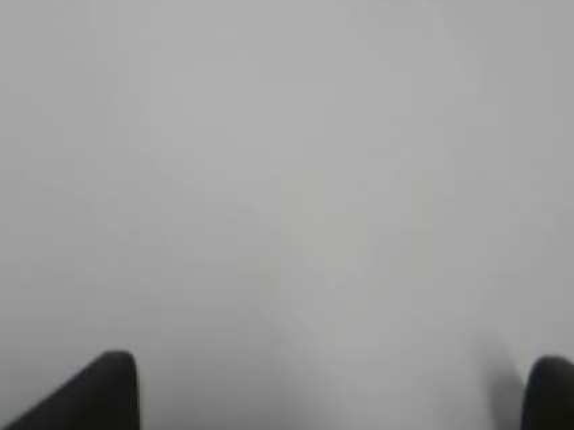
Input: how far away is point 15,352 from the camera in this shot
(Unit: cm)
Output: 15 cm
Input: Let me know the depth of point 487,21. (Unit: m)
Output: 0.24 m
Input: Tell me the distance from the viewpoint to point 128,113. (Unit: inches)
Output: 8 in
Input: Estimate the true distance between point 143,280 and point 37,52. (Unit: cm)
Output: 11 cm
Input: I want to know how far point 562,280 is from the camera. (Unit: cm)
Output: 15 cm
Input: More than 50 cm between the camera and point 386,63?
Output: no
